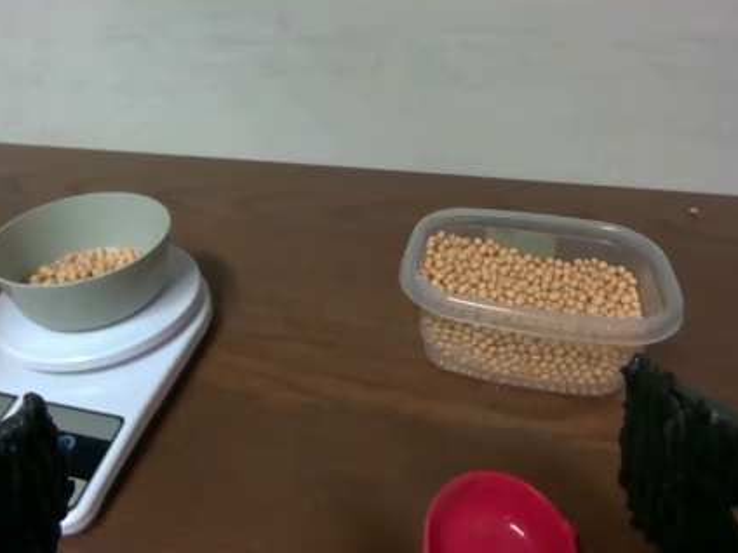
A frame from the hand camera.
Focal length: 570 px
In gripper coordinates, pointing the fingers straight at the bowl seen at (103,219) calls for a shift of 0.167 m left and 0.093 m down.
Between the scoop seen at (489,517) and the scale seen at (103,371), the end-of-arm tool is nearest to the scoop.
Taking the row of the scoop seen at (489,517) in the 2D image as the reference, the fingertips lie above it.
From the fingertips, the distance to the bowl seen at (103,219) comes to 0.371 m.
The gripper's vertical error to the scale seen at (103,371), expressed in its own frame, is 0.149 m down.
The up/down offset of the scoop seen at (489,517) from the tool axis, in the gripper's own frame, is 0.160 m down.
